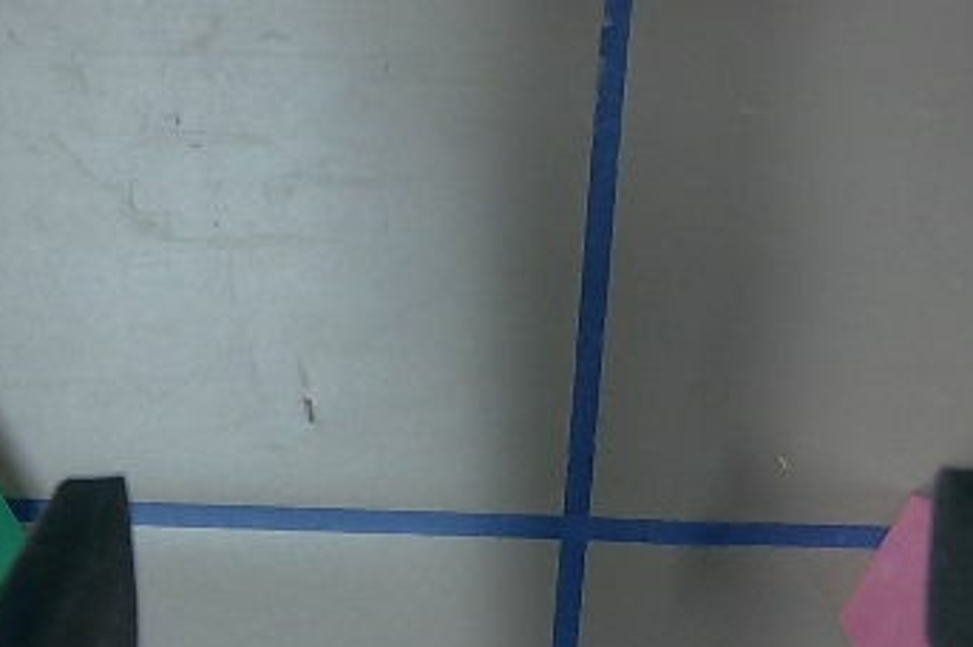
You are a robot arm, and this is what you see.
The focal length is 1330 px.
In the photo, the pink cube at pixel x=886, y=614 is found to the right of the gripper.
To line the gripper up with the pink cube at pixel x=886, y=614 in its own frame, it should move 149 mm to the right and 188 mm down.
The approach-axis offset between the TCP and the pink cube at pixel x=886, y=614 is 302 mm.
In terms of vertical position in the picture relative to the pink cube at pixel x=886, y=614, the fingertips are further up.
